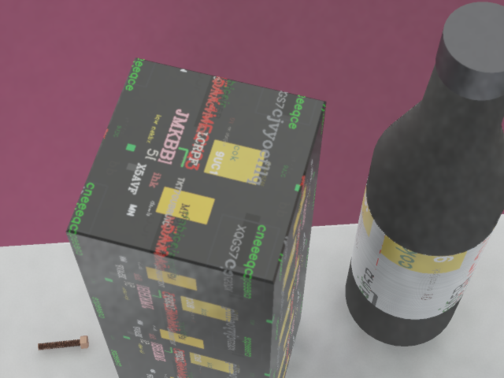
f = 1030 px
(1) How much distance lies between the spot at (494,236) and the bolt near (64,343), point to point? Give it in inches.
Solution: 9.5 inches
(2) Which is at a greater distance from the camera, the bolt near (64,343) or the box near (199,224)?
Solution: The bolt
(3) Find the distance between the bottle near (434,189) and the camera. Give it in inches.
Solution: 16.0 inches
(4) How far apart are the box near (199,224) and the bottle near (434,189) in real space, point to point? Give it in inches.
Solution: 4.5 inches
